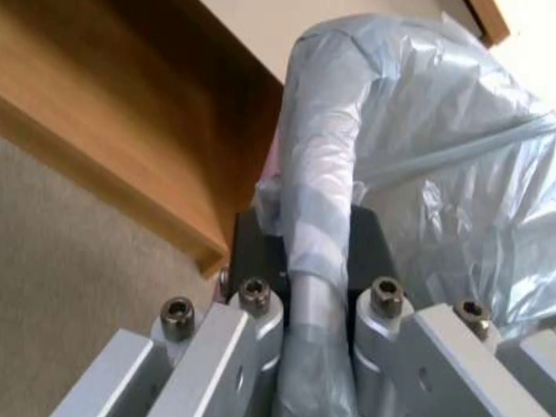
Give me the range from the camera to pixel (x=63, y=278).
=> ~427 millimeters
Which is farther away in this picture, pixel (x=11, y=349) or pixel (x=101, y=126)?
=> pixel (x=101, y=126)
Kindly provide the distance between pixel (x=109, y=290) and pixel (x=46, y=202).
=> ~106 millimeters
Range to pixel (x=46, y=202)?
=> ~437 millimeters
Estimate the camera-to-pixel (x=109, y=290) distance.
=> ~461 millimeters
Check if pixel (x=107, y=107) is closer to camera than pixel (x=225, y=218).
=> yes
